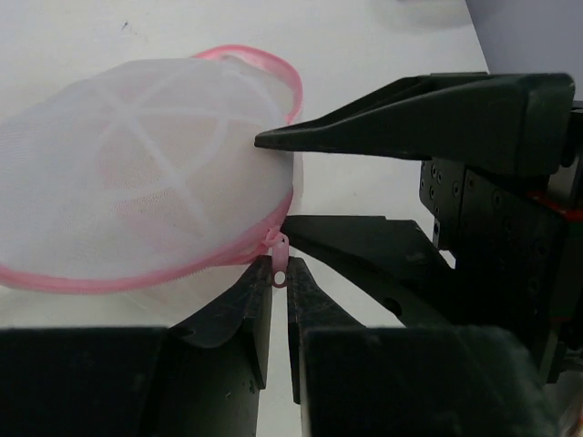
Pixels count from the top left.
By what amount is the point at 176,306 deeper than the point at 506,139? around 204 mm
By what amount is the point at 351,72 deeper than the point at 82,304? around 175 mm
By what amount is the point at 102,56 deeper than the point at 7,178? around 124 mm
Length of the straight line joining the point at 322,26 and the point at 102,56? around 245 mm
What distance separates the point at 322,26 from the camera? around 409 mm
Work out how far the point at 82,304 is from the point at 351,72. around 370 mm
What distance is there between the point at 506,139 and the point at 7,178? around 188 mm
